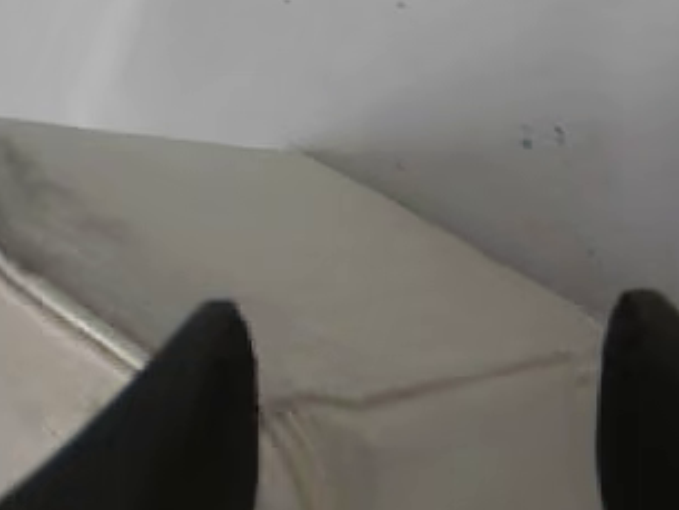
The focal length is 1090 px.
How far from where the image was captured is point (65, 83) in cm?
37.2

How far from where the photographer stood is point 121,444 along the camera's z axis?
9.1cm

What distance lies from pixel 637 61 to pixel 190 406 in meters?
0.16

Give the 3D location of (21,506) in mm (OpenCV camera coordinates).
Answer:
(-23, 18, 84)

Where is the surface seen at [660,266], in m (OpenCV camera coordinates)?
(0.067, 0.003, 0.226)

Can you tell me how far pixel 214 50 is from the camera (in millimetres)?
324

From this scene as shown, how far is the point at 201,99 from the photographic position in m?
0.33

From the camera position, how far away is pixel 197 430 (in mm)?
97

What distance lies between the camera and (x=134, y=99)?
1.140 feet

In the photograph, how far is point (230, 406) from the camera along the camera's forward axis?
0.11 m

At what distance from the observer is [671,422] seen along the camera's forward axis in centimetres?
9.2

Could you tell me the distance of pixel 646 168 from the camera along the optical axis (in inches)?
8.98

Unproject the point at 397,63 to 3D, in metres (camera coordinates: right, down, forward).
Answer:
(0.015, -0.049, 0.277)

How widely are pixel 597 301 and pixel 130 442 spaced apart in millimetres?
161
